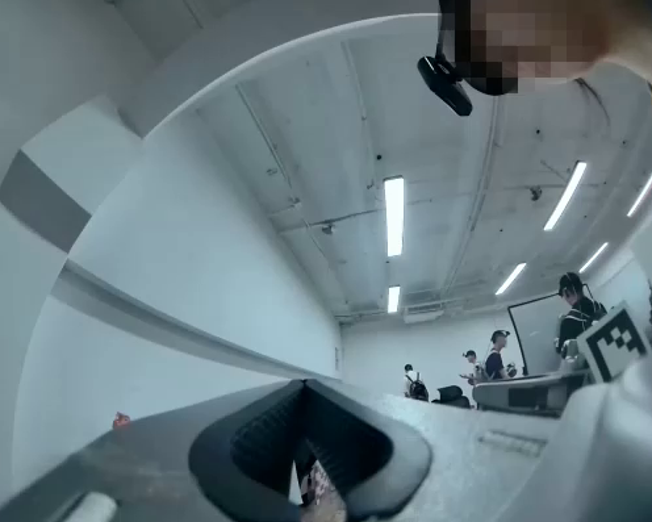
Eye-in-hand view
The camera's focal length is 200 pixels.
point column 351, row 368 range from camera: 4.9 metres
depth at point column 372, row 293: 4.6 metres
sensor-to-point column 259, row 115 distance: 1.6 metres
nearer item, point column 247, row 406 vs point column 393, row 133: Point column 247, row 406
point column 237, row 180 z distance from camera: 1.9 metres
point column 287, row 358 depth: 2.1 metres
d(point column 351, row 368, point column 247, row 406): 5.6 metres
